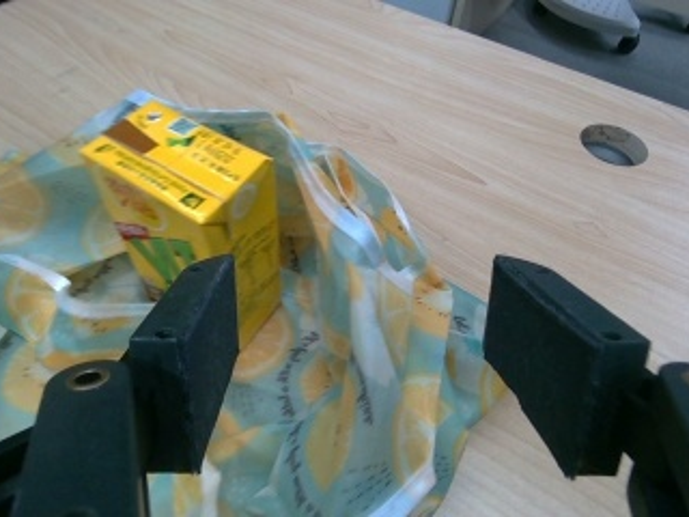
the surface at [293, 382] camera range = 23.3 centimeters.
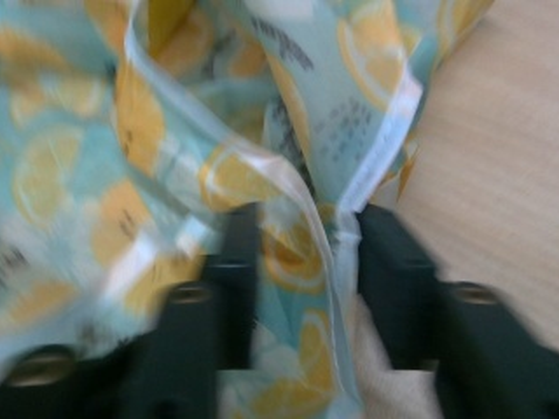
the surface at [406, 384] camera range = 11.1 centimeters.
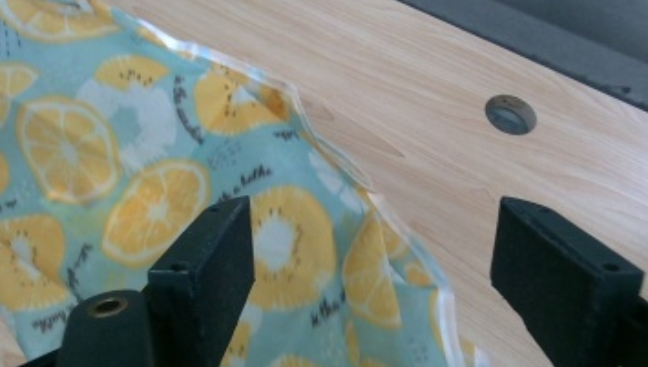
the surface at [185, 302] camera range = 6.7 centimeters.
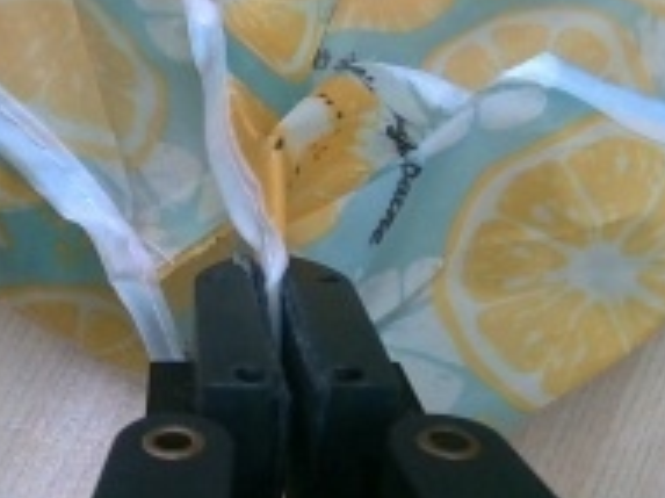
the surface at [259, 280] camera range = 10.7 centimeters.
